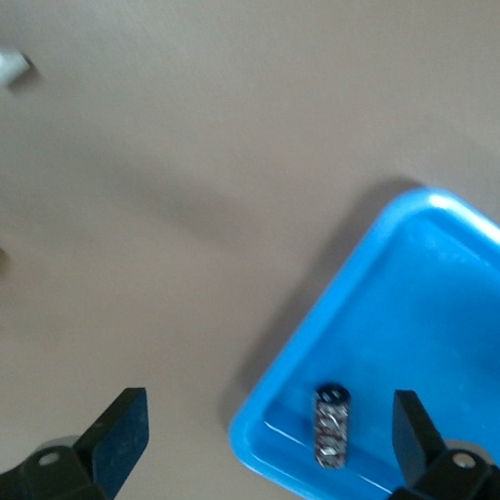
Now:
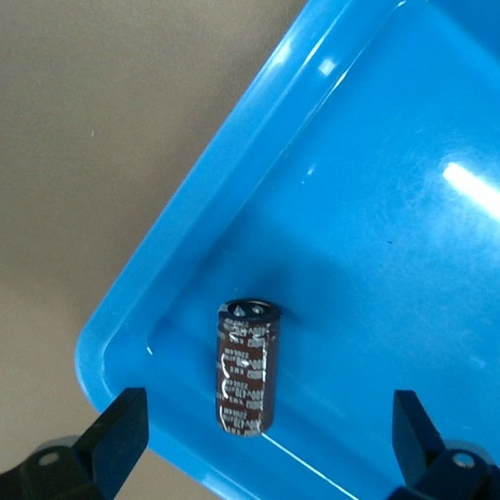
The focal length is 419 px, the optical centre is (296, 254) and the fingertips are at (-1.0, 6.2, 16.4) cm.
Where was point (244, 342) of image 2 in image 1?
[331, 413]
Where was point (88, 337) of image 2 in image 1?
[237, 423]
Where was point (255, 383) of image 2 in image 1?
[339, 437]
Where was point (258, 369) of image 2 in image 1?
[340, 428]
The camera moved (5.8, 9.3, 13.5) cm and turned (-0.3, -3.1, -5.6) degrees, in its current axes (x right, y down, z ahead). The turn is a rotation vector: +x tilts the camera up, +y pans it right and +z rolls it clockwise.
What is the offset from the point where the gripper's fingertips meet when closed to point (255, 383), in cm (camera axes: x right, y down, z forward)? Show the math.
Match in image 1: (339, 437)
Lens distortion: small
Without the rotation = (339, 437) rotated by (0.3, 3.1, 5.6) degrees = (344, 440)
Disparity in x = 344 - 255 = 89 px
Pixels from centre = 344 - 296 = 48 px
Depth = (focal length · move right - pixels from centre · move ahead) / disparity = (419 · 5.8 - 48 · 13.5) / 89 = (2430.2 - 648) / 89 = 1782.2 / 89 = 20.0 cm
Right of the camera = (x - centre x) · depth / focal length = (255 - 296) · 20.0 / 419 = -2.0 cm
Down from the camera = (y - centre y) · depth / focal length = (383 - 254) · 20.0 / 419 = 6.2 cm
From the fingertips = (right, down, depth) - fingertips = (-2.0, 6.2, 20.0) - (-1.0, 6.2, 16.4) = (-1.0, 0.0, 3.6) cm
If I closed now, would that point be between the fingertips? no
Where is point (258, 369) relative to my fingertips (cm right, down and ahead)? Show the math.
Match in image 1: (340, 428)
Lens distortion: small
Without the rotation = (340, 428) rotated by (0.3, 3.1, 5.6) degrees = (346, 431)
Disparity in x = 346 - 258 = 88 px
Pixels from centre = 346 - 296 = 50 px
Depth = (focal length · move right - pixels from centre · move ahead) / disparity = (419 · 5.8 - 50 · 13.5) / 88 = (2430.2 - 675) / 88 = 1755.2 / 88 = 19.9 cm
Right of the camera = (x - centre x) · depth / focal length = (258 - 296) · 19.9 / 419 = -1.8 cm
Down from the camera = (y - centre y) · depth / focal length = (369 - 254) · 19.9 / 419 = 5.5 cm
From the fingertips = (right, down, depth) - fingertips = (-1.8, 5.5, 19.9) - (-1.0, 6.2, 16.4) = (-0.8, -0.7, 3.5) cm
If I closed now, would that point be between the fingertips? no
